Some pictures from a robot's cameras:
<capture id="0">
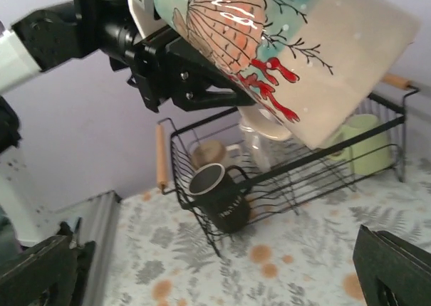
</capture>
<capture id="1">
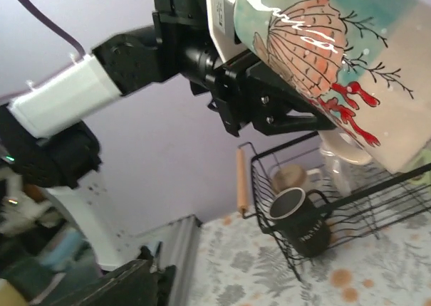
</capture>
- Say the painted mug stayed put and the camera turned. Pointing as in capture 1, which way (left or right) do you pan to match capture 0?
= right
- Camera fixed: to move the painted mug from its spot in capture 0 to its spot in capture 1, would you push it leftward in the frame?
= no
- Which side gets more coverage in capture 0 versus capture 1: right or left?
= right
